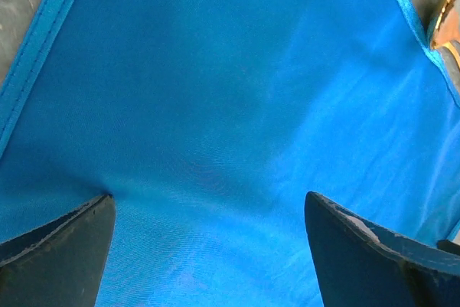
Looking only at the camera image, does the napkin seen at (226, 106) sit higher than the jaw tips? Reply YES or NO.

YES

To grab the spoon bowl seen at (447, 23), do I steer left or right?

Right

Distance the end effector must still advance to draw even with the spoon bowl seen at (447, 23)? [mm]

134 mm

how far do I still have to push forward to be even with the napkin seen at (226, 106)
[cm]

4.6 cm

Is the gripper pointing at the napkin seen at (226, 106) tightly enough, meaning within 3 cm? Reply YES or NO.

YES

